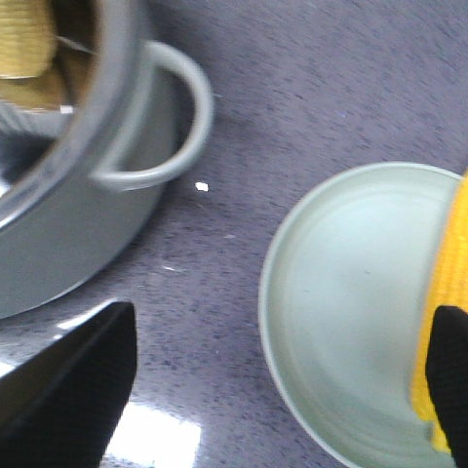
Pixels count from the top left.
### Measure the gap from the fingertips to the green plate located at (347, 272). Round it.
around 21 centimetres

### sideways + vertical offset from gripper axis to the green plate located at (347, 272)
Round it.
right: 4 centimetres, down: 8 centimetres

